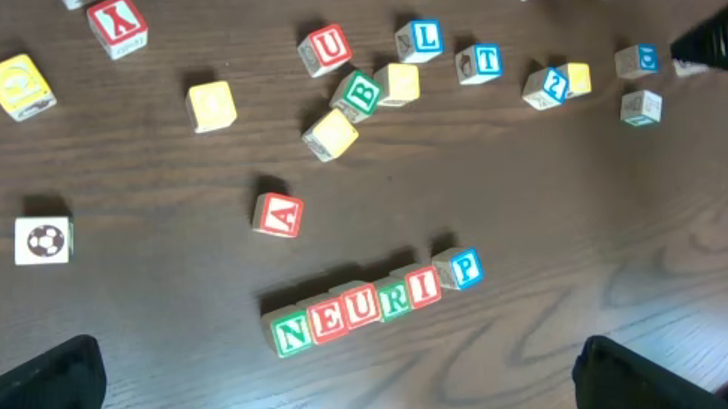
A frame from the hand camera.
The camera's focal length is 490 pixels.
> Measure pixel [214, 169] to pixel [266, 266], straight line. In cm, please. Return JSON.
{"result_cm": 9.0}
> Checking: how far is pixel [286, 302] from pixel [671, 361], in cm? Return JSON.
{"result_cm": 48.7}
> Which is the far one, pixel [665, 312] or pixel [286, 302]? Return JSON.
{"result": "pixel [665, 312]"}
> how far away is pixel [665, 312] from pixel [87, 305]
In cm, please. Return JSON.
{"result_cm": 62.2}
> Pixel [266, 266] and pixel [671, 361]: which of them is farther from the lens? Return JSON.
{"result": "pixel [671, 361]"}
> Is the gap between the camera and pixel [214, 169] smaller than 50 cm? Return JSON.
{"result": true}
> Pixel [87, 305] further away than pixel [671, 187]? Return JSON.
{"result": false}
